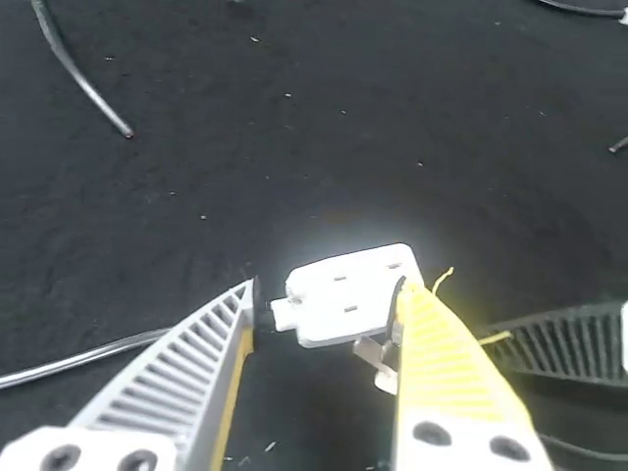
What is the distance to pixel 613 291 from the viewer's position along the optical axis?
20.2 cm

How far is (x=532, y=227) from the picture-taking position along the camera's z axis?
0.213 metres

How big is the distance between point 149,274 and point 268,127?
9.3 cm

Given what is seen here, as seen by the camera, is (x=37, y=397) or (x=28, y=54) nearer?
(x=37, y=397)

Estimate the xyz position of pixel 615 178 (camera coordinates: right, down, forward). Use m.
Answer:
(0.164, -0.027, 0.234)

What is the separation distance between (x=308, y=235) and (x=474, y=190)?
87mm

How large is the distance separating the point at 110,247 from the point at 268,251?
2.55 inches

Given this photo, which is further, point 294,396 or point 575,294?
point 575,294

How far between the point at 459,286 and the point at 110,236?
0.150 m

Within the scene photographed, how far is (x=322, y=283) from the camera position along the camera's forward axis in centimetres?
16.6

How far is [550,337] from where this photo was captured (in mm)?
127

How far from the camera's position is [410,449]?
69 millimetres

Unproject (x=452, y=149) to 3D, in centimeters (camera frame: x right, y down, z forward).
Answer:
(7.8, -4.1, 23.0)

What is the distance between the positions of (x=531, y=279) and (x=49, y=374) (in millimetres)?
198

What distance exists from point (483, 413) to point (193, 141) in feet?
0.582

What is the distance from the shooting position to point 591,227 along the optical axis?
217 mm

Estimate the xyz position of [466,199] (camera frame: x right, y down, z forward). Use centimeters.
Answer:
(8.0, -1.4, 21.6)

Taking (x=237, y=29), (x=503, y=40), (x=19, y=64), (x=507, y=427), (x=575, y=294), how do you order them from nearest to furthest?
(x=507, y=427), (x=575, y=294), (x=19, y=64), (x=237, y=29), (x=503, y=40)

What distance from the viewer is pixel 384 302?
160mm

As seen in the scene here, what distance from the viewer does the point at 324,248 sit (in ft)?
0.641

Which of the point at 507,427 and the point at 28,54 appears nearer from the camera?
the point at 507,427

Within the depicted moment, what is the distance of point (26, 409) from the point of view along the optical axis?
0.153 m

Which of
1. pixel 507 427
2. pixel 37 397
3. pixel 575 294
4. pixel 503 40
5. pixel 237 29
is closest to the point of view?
pixel 507 427
